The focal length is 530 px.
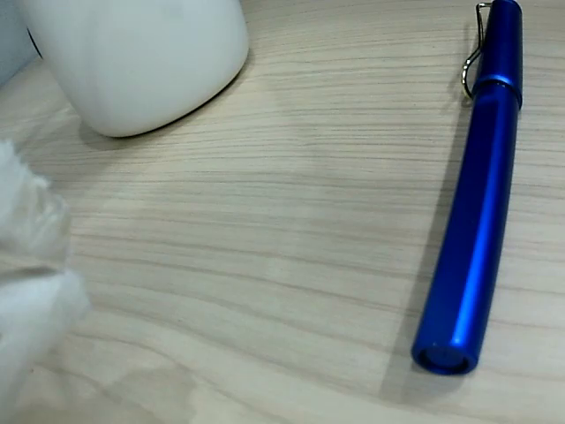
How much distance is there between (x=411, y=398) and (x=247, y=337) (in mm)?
36

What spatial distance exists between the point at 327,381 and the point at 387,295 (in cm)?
2.0

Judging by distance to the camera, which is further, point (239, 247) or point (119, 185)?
point (119, 185)

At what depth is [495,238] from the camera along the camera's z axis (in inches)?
3.41

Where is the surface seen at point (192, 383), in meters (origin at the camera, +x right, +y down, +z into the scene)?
(-0.023, 0.031, 0.098)

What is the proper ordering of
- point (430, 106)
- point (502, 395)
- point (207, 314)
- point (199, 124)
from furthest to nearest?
point (199, 124), point (430, 106), point (207, 314), point (502, 395)

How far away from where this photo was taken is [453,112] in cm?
13.2

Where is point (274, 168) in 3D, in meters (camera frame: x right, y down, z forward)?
(-0.009, -0.015, 0.141)

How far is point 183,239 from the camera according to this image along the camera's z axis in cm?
13.2

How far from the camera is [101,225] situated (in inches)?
5.99

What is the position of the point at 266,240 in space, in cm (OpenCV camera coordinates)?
(-1.0, 0.3, 12.1)

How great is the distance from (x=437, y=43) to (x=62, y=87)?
13.8 cm

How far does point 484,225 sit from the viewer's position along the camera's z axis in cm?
8.7

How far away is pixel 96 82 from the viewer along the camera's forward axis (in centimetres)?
16.1

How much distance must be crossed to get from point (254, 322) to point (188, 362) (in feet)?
0.053

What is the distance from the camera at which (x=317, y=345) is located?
0.095 m

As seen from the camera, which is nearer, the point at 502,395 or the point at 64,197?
the point at 502,395

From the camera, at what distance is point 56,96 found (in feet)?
0.962

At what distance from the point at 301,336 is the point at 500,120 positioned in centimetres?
6.2

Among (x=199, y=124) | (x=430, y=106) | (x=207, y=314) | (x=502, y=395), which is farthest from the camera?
(x=199, y=124)

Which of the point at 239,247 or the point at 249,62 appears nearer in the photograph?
the point at 239,247

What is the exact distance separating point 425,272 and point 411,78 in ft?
0.251

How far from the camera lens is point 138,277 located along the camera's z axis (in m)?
0.127
